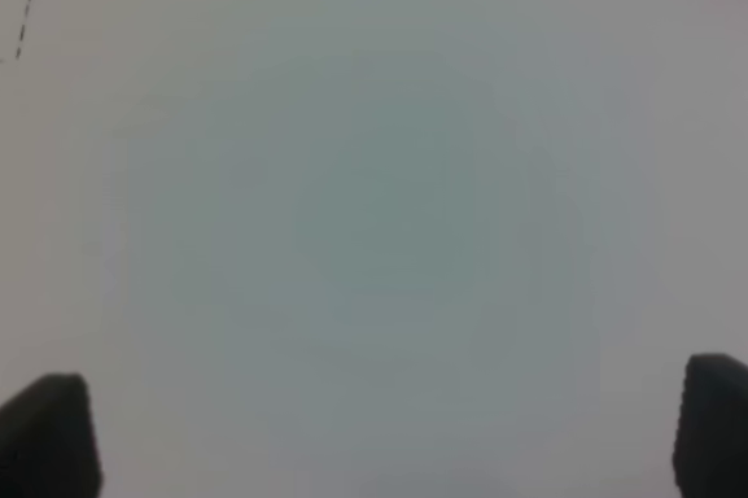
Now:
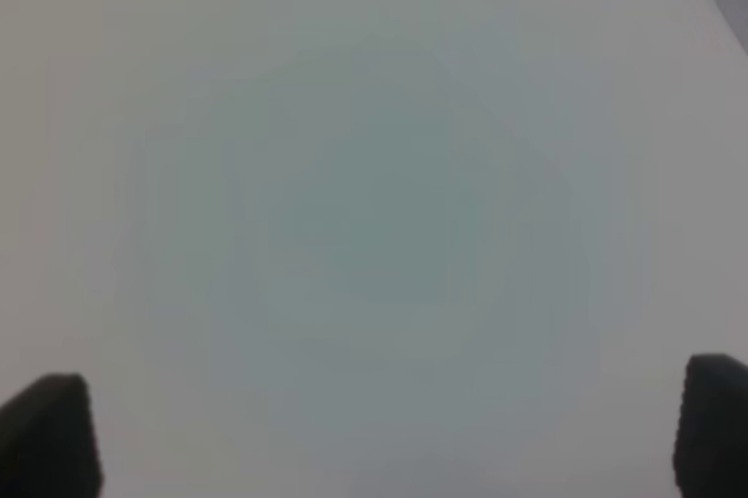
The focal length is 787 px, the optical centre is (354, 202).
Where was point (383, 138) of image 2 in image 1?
[424, 138]
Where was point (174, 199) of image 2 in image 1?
[215, 191]
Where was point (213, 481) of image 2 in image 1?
[246, 473]
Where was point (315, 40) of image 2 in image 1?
[359, 39]
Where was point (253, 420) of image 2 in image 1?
[287, 415]
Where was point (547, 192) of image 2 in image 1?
[590, 199]
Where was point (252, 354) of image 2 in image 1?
[288, 349]
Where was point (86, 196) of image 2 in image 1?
[128, 185]
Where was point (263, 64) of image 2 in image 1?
[307, 60]
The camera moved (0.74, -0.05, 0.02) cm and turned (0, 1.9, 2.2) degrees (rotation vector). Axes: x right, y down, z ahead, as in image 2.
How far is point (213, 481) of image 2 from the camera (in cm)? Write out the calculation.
Match in image 1: (246, 473)
Lens distortion: small
Without the rotation = (246, 473) rotated by (0, -1.9, -2.2) degrees = (230, 479)
Parallax in x = 230 - 213 = 17 px
Pixels from centre = 230 - 354 = -124 px
Depth = (focal length × move right - pixels from centre × move ahead) / parallax = (787 × 0.74 - (-124) × 0.02) / 17 = (582.38 - (-2.48)) / 17 = 584.86 / 17 = 34.4 cm
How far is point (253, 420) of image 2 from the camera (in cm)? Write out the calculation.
Match in image 1: (287, 415)
Lens distortion: small
Without the rotation = (287, 415) rotated by (0, -1.9, -2.2) degrees = (269, 419)
Parallax in x = 269 - 253 = 16 px
Pixels from centre = 269 - 354 = -85 px
Depth = (focal length × move right - pixels from centre × move ahead) / parallax = (787 × 0.74 - (-85) × 0.02) / 16 = (582.38 - (-1.7)) / 16 = 584.08 / 16 = 36.5 cm
